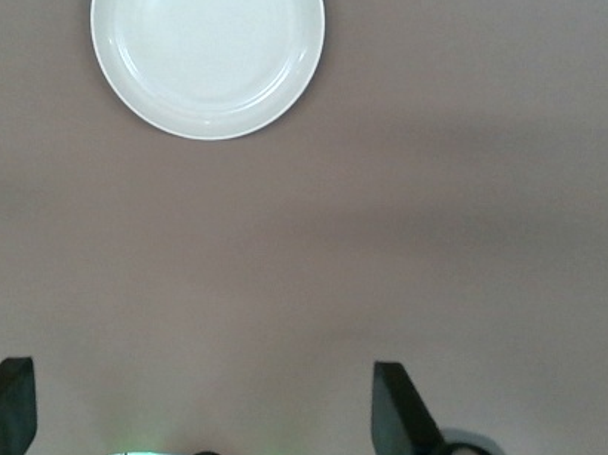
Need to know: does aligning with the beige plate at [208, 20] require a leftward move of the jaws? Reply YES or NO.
YES.
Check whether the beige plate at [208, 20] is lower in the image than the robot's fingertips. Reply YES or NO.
NO.
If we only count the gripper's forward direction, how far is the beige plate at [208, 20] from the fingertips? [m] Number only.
0.361
